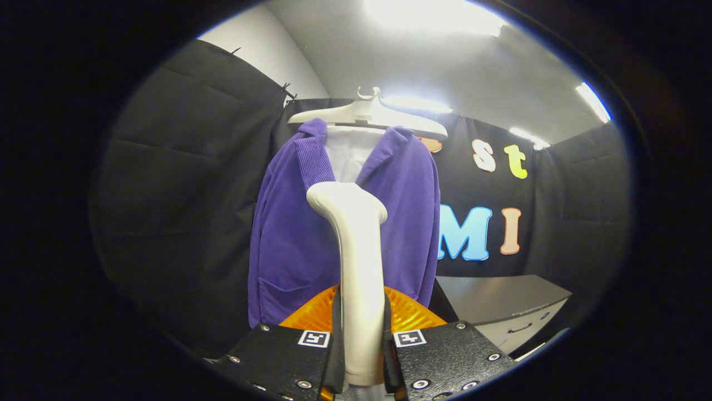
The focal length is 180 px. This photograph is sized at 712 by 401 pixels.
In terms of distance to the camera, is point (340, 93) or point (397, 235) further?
point (340, 93)

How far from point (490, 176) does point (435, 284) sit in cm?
77.9

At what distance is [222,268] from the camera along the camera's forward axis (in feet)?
2.05

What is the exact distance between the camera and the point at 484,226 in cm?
79.3

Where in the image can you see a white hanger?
(367, 114)

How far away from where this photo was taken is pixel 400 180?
31.3 cm

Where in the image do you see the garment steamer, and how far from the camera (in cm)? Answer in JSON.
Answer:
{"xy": [359, 268], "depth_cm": 11.7}

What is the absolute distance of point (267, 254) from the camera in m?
0.32

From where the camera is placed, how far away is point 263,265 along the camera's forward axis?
31.7cm

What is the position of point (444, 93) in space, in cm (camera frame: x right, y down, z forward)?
(130.7, -208.9, 213.4)

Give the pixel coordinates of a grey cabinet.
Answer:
(512, 308)

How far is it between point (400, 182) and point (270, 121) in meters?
1.10

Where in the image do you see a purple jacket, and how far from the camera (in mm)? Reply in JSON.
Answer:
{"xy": [288, 234], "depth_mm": 323}

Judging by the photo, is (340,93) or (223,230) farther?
(340,93)

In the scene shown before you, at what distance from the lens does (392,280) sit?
302 mm

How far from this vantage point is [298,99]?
42.84 inches

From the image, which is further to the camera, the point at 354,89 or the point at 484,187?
the point at 354,89

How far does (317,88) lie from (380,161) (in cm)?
300.1

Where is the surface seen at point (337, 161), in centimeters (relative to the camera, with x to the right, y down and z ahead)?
(-5.0, -10.5, 35.2)

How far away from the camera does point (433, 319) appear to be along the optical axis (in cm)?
8.0

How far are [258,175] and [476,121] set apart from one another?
4.628 ft
